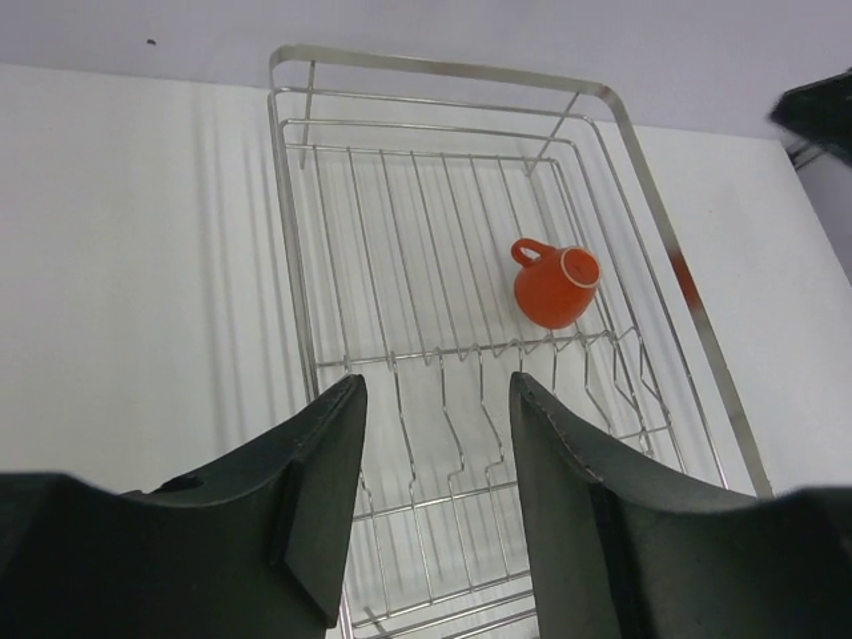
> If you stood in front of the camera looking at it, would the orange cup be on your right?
no
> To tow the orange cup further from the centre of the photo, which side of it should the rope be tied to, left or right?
right
